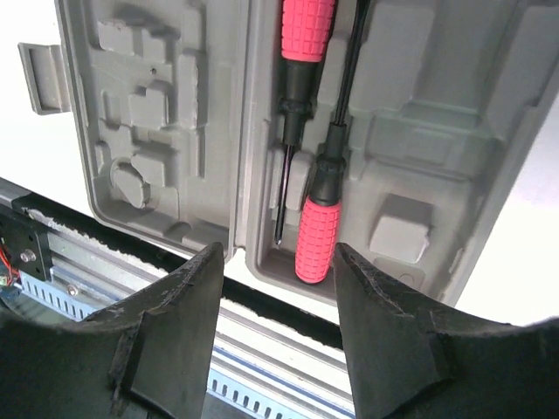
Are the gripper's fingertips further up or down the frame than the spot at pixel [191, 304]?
Up
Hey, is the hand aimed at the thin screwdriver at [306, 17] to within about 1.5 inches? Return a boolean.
False
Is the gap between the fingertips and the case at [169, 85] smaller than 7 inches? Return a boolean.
True
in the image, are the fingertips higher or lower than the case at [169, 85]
Lower
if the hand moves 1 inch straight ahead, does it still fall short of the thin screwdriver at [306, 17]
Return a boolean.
True
